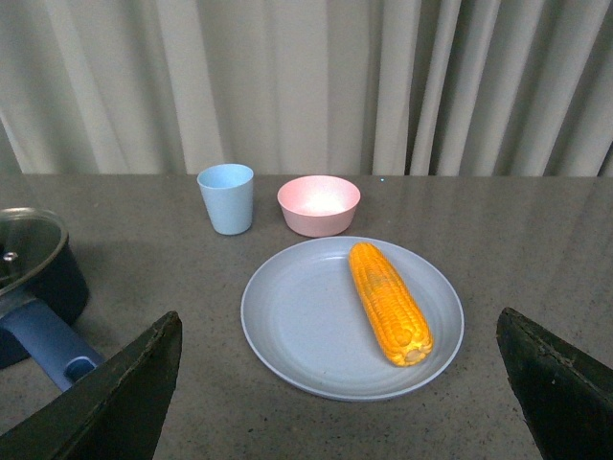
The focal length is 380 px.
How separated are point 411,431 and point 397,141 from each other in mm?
486

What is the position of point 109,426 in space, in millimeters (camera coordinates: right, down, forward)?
(-36, 35, 68)

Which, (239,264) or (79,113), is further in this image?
(79,113)

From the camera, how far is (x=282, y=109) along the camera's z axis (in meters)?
0.655

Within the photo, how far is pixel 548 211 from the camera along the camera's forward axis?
0.602 metres

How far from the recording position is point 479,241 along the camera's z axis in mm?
535

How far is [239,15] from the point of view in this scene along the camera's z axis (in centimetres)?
58.8

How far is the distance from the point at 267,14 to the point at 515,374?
0.619m

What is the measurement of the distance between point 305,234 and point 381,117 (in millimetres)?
263

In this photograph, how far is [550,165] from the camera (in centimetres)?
71.3

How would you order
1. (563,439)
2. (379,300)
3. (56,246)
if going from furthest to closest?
(56,246) → (379,300) → (563,439)

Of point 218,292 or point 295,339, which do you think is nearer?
point 295,339

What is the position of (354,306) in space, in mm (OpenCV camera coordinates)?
(53, 79, 422)

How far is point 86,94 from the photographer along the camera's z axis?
0.653 metres

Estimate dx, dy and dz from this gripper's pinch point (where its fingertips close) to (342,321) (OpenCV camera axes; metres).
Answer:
(0.030, 0.070, 0.303)

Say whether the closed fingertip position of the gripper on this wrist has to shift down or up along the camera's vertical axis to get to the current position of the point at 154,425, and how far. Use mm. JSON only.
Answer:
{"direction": "down", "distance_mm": 21}

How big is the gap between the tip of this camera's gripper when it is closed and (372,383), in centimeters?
26.9

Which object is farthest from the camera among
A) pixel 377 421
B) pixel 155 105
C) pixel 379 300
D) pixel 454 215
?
pixel 155 105

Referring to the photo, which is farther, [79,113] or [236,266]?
[79,113]

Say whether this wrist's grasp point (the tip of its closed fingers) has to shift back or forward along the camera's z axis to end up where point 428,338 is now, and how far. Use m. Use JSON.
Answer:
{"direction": "forward", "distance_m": 0.238}

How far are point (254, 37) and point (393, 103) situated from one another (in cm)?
24.8

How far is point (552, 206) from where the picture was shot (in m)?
0.614

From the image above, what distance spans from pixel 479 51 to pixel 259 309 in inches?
19.73

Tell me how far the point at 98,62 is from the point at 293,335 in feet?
1.810

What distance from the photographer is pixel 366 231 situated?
0.555 metres

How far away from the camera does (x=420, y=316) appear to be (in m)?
0.350

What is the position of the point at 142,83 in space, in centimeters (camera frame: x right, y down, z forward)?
(-28.2, -25.8, 64.9)
